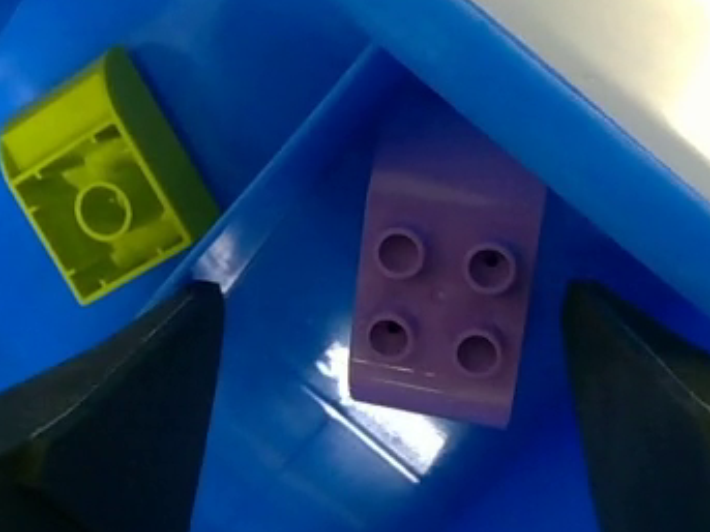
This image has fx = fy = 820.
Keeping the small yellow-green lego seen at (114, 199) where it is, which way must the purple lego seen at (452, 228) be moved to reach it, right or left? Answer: Left.
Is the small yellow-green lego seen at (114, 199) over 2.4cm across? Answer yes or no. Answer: Yes.
